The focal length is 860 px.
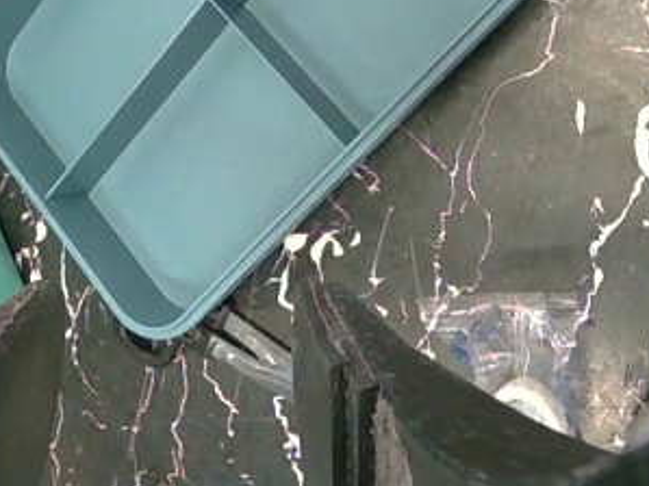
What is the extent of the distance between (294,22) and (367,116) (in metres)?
0.044

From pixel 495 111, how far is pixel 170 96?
0.401 feet

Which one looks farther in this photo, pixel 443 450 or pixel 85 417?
pixel 85 417

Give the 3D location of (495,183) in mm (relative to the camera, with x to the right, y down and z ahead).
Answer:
(55, -20, 286)

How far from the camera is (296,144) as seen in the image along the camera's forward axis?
0.306m

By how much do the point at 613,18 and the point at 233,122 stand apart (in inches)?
5.22

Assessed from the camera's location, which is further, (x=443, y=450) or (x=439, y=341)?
(x=439, y=341)

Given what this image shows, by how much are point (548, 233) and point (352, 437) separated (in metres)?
0.204

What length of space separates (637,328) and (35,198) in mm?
216

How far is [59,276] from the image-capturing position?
36.7 centimetres

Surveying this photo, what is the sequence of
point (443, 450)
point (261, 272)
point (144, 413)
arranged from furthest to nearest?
point (144, 413) > point (261, 272) > point (443, 450)

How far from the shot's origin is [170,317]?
0.323m

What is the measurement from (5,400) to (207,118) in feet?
0.743

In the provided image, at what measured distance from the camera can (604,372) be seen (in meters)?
0.280

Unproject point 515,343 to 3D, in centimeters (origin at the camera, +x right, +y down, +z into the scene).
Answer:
(5.7, 3.0, 27.0)

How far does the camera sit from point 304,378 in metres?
0.133

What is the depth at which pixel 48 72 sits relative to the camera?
1.139ft

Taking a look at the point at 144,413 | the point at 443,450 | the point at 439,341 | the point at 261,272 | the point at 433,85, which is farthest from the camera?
the point at 144,413

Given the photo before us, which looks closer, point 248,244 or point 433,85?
point 433,85

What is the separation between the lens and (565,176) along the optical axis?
0.911 feet

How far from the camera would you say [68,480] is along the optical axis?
382mm

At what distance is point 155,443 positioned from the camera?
1.174ft

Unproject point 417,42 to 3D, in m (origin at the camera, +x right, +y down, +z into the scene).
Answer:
(0.030, -0.067, 0.285)
